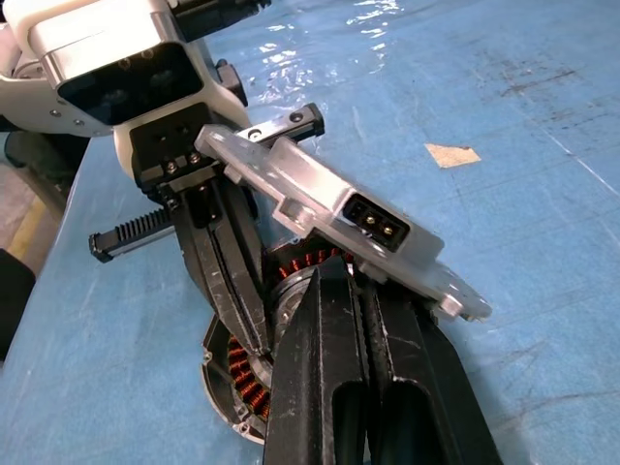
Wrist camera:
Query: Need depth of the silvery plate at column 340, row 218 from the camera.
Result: 9 cm
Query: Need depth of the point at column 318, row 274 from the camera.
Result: 9 cm
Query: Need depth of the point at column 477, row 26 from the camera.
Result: 35 cm
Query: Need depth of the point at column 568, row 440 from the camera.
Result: 13 cm
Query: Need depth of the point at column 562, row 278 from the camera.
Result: 17 cm
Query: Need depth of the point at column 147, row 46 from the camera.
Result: 11 cm
